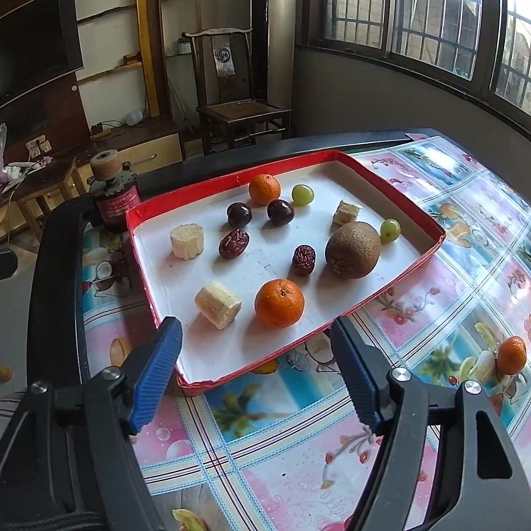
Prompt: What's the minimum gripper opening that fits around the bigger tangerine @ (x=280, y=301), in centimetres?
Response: 3.6 cm, roughly.

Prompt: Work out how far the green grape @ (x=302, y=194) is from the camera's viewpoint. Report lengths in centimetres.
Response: About 29.2 cm from the camera.

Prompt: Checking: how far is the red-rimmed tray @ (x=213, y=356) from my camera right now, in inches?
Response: Roughly 7.2 in.

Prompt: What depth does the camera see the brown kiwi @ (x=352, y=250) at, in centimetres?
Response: Approximately 20.8 cm.

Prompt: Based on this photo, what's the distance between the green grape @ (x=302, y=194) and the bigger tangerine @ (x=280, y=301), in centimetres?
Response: That's roughly 15.3 cm.

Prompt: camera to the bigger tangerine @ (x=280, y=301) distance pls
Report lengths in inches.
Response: Approximately 7.2 in.

